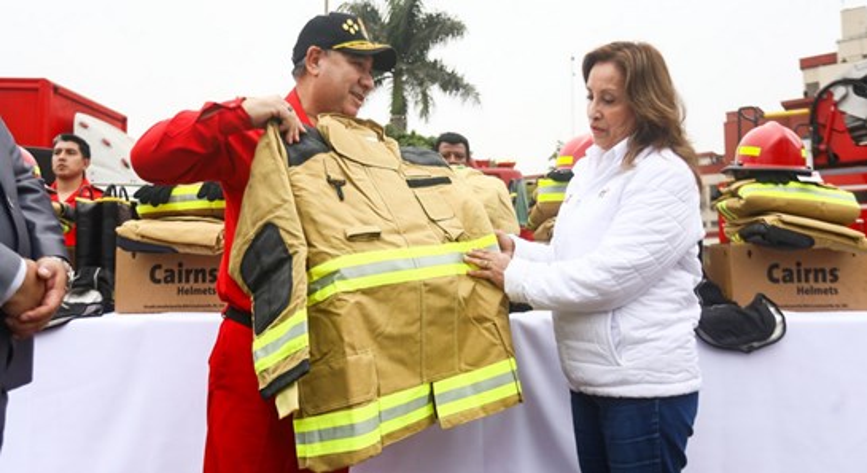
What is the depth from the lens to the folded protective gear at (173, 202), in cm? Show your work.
Opposite edges: (134, 199), (225, 200)
Physical size across the line of sight ≈ 39.0 cm
Size in pixels = √((225 - 134)² + (200 - 199)²) = 91 px
Focal length ≈ 640 px
Distance from the camera = focal length × physical size / size in pixels = 640 × 39.0 / 91 = 274.3 cm
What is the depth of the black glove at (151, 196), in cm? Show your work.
Opposite edges: (133, 194), (171, 196)
Physical size across the line of sight ≈ 16.3 cm
Size in pixels = √((171 - 133)² + (196 - 194)²) = 38 px
Distance from the camera = focal length × physical size / size in pixels = 640 × 16.3 / 38 = 274.5 cm
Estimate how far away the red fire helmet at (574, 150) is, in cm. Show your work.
Opposite edges: (589, 133), (556, 167)
Physical size across the line of sight ≈ 35.9 cm
Size in pixels = √((589 - 556)² + (167 - 133)²) = 47 px
Distance from the camera = focal length × physical size / size in pixels = 640 × 35.9 / 47 = 488.9 cm
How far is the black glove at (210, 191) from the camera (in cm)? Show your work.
Opposite edges: (196, 194), (223, 194)
Physical size across the line of sight ≈ 11.6 cm
Size in pixels = 223 - 196 = 27 px
Distance from the camera = focal length × physical size / size in pixels = 640 × 11.6 / 27 = 275.0 cm
